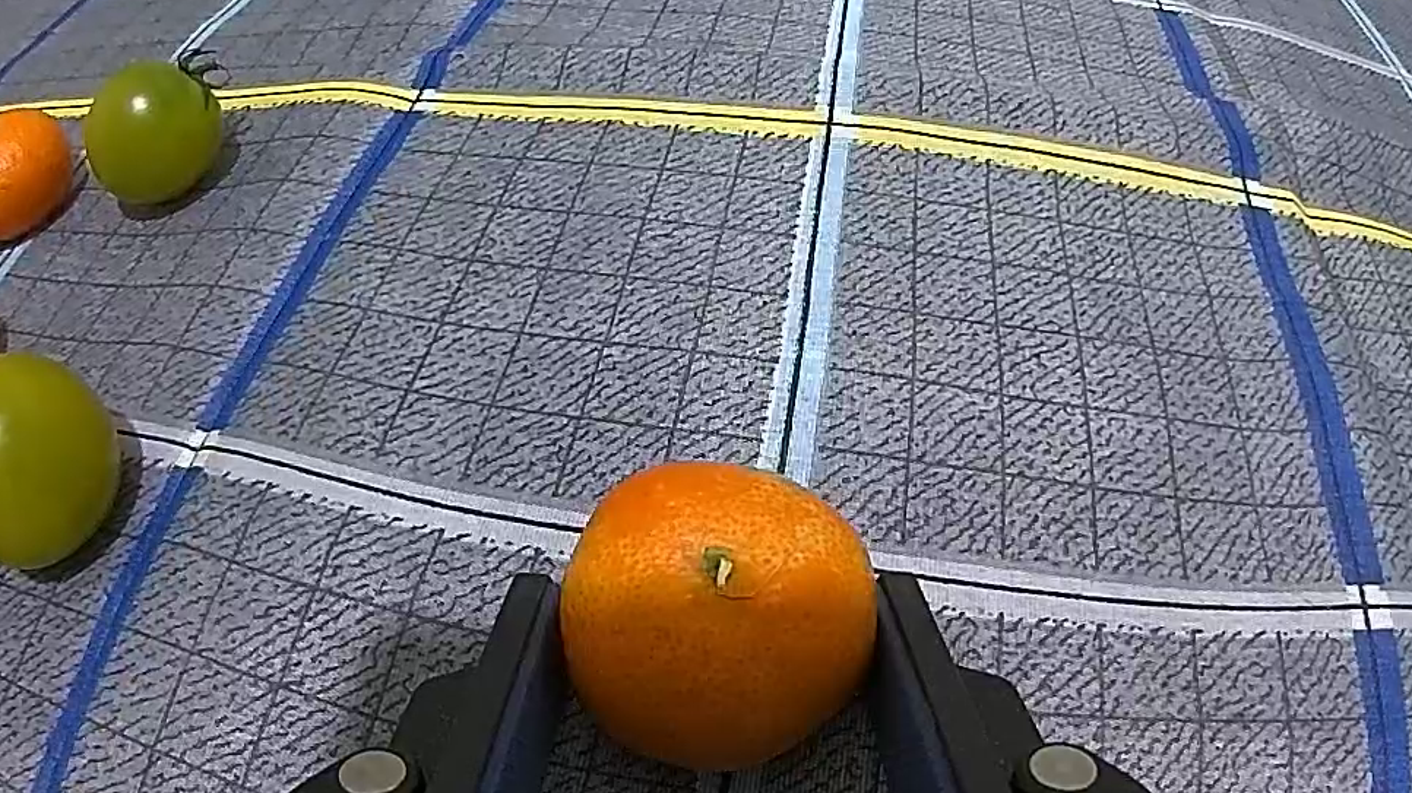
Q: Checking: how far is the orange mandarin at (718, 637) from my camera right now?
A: 9.7 centimetres
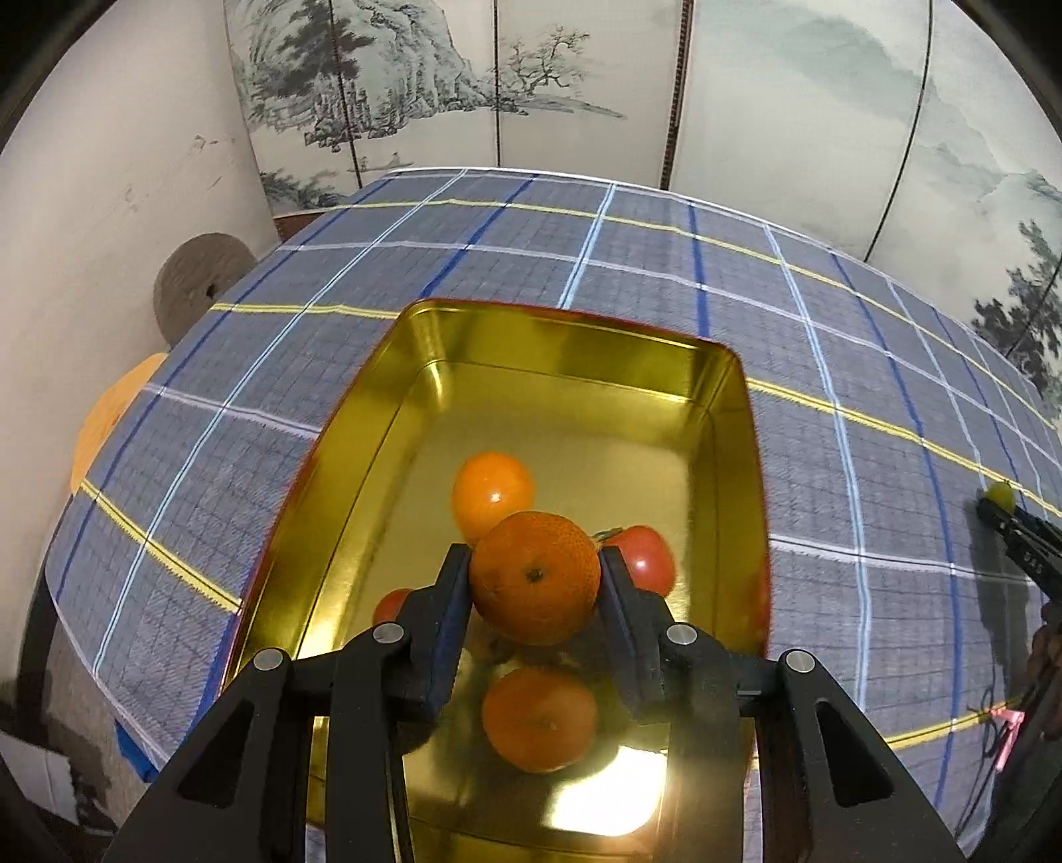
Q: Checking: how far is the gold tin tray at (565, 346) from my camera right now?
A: 21.3 centimetres
